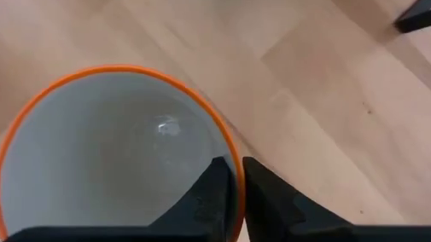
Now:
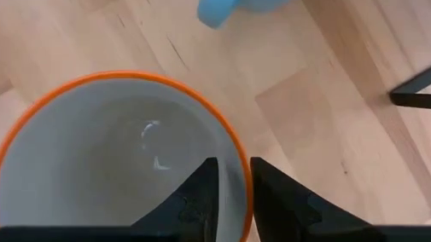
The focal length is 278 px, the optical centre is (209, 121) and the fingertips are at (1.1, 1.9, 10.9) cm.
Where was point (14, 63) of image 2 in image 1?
[31, 79]
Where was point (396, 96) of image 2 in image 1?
[403, 23]
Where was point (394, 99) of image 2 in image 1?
[401, 27]
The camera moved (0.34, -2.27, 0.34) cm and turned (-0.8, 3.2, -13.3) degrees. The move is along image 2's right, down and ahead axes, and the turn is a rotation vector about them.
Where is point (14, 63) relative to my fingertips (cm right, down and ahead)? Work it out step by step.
In image 1: (31, 79)
Lens distortion: small
Without the rotation = (31, 79) rotated by (0.8, -3.2, 13.3) degrees = (24, 30)
Disparity in y = 30 − 63 = -33 px
Pixels from centre = 30 − 121 = -91 px
Depth = (focal length × move down − pixels from centre × move ahead) / disparity = (278 × (-2.27) − (-91) × 0.34) / (-33) = (-631.06 − (-30.94)) / (-33) = -600.12 / (-33) = 18.2 cm
Right of the camera ≈ -12.9 cm
Down from the camera ≈ -3.9 cm
From the fingertips = (right, down, depth) − fingertips = (-12.9, -3.9, 18.2) − (1.1, 1.9, 10.9) = (-14.0, -5.8, 7.3) cm
Would closing now pinch that exact spot? no
